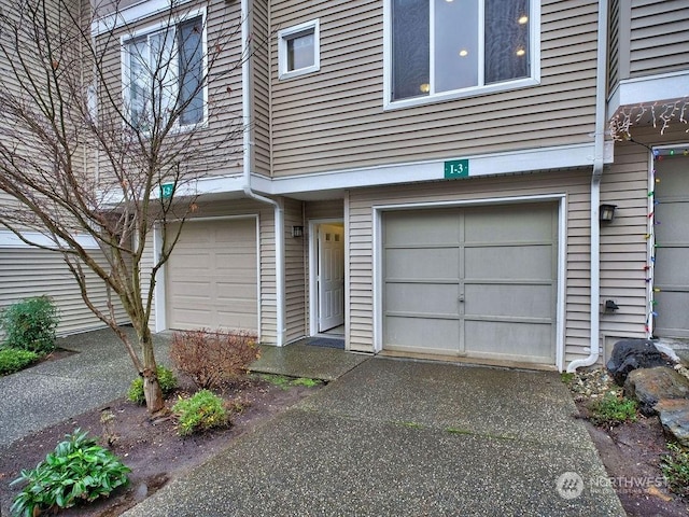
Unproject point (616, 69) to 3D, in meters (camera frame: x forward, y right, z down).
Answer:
(4.11, 2.91, -2.03)

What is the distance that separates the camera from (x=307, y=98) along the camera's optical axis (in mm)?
5848

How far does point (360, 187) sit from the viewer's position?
223 inches

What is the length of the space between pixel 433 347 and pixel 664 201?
3.36m

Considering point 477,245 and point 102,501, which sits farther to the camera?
point 477,245

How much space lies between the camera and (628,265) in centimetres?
450

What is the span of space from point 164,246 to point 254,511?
7.63 feet

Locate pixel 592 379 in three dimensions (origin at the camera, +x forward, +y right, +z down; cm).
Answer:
(438, 283, 138)

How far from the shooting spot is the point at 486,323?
5289 mm

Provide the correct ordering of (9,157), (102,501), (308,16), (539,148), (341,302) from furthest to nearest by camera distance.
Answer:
(341,302) → (308,16) → (539,148) → (9,157) → (102,501)

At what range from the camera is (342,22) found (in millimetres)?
5555

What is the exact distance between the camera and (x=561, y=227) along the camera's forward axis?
475cm

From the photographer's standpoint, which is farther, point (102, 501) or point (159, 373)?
point (159, 373)

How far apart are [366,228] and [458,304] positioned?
67.3 inches

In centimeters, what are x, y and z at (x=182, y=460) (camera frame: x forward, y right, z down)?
(291, -123, 154)

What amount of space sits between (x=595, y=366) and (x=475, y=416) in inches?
83.8

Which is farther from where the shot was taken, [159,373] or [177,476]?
[159,373]

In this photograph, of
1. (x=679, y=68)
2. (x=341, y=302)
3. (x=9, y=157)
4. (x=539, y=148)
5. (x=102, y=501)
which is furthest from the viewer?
(x=341, y=302)

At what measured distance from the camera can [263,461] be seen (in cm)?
283

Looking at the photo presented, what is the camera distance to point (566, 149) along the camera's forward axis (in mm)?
4496

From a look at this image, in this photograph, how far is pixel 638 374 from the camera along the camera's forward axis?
3.79 meters

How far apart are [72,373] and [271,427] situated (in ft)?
11.3

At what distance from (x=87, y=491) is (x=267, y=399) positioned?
1845 mm
